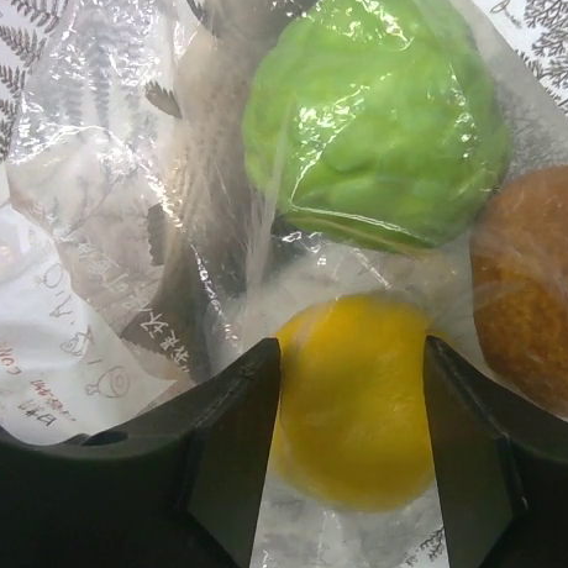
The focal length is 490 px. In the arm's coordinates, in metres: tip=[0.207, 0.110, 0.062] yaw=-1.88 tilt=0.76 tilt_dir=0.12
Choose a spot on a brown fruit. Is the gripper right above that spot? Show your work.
Brown fruit: at (566, 301)
Where the gripper would land: (351, 350)
Offset right in the image ≈ 0.059 m
Offset up in the image ≈ 0.018 m
Image right, in the arm's axes = (cos(yaw), sin(yaw)) = (cos(-1.88), sin(-1.88)) = (-0.304, -0.953)
Image up, in the arm's axes = (-sin(yaw), cos(yaw)) = (0.953, -0.304)
Move = offset right · image right + offset up · image up = 0.059 · (-0.304, -0.953) + 0.018 · (0.953, -0.304) = (-0.001, -0.062) m
New position = tip + move = (0.207, 0.110) + (-0.001, -0.062) = (0.206, 0.048) m
Distance to move = √((-0.001)² + (-0.062)²) = 0.062 m
Lined up (within 0.02 m)? 0.062 ≥ 0.02, so no
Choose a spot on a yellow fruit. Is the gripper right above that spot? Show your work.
Yellow fruit: at (351, 437)
Where the gripper would land: (351, 350)
Offset right in the image ≈ 0.004 m
Offset up in the image ≈ -0.023 m
Image right, in the arm's axes = (cos(yaw), sin(yaw)) = (cos(-1.88), sin(-1.88)) = (-0.304, -0.953)
Image up, in the arm's axes = (-sin(yaw), cos(yaw)) = (0.953, -0.304)
Move = offset right · image right + offset up · image up = 0.004 · (-0.304, -0.953) + (-0.023) · (0.953, -0.304) = (-0.023, 0.003) m
New position = tip + move = (0.207, 0.110) + (-0.023, 0.003) = (0.184, 0.113) m
Distance to move = √((-0.023)² + 0.003²) = 0.023 m
Lined up (within 0.02 m)? 0.023 ≥ 0.02, so no
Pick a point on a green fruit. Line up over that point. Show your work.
Green fruit: at (375, 133)
Where the gripper would land: (351, 350)
Offset right in the image ≈ 0.006 m
Offset up in the image ≈ 0.063 m
Image right, in the arm's axes = (cos(yaw), sin(yaw)) = (cos(-1.88), sin(-1.88)) = (-0.304, -0.953)
Image up, in the arm's axes = (-sin(yaw), cos(yaw)) = (0.953, -0.304)
Move = offset right · image right + offset up · image up = 0.006 · (-0.304, -0.953) + 0.063 · (0.953, -0.304) = (0.058, -0.025) m
New position = tip + move = (0.207, 0.110) + (0.058, -0.025) = (0.265, 0.085) m
Distance to move = √(0.058² + (-0.025)²) = 0.063 m
Lined up before moving (within 0.02 m)? 0.063 ≥ 0.02, so no
